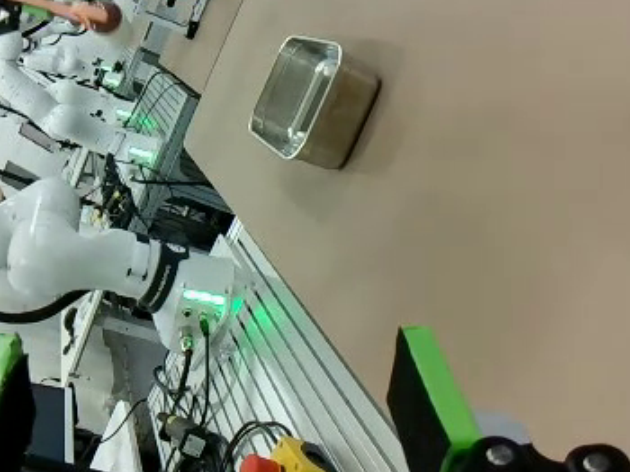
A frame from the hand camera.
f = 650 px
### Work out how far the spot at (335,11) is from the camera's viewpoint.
792 millimetres

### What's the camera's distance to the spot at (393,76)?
624 millimetres

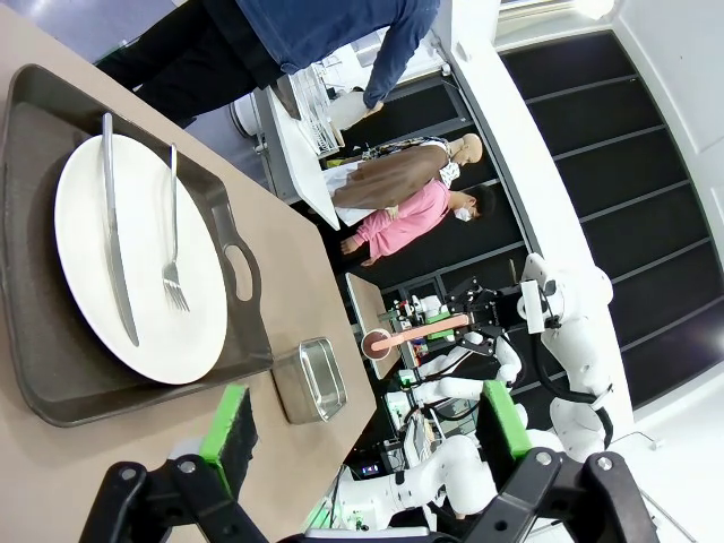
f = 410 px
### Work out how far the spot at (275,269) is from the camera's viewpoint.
768 millimetres

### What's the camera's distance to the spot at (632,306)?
4101 millimetres

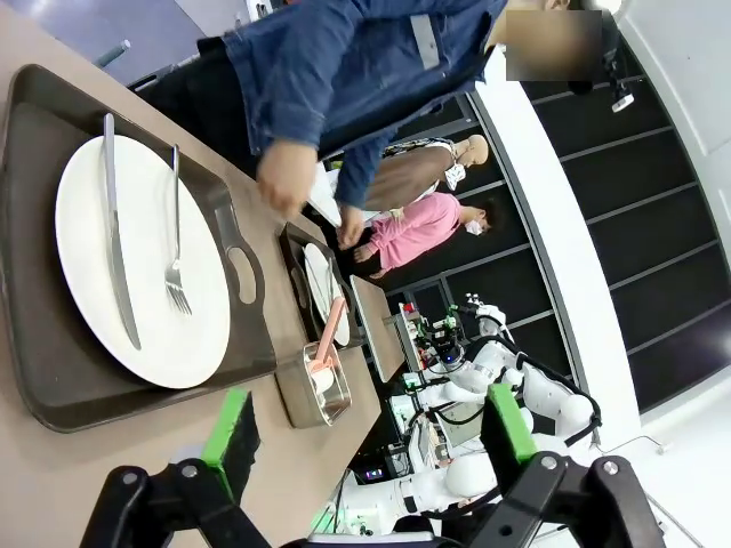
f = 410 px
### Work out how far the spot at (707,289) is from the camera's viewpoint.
3903 millimetres

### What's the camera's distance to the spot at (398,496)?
966 millimetres

